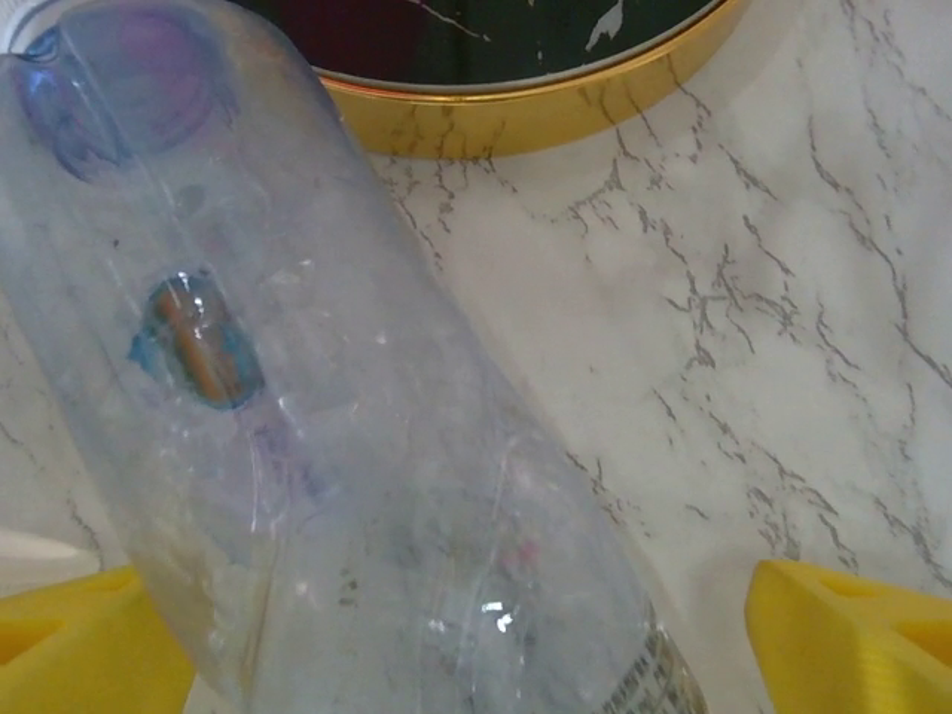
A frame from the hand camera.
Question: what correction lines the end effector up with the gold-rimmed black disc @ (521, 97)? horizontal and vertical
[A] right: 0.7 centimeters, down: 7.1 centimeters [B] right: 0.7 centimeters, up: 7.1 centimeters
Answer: B

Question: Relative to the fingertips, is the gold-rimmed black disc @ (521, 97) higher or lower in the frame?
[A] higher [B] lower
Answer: A

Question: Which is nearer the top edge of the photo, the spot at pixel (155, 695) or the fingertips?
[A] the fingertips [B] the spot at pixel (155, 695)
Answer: A

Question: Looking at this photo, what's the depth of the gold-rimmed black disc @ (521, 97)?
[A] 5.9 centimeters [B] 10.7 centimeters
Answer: B

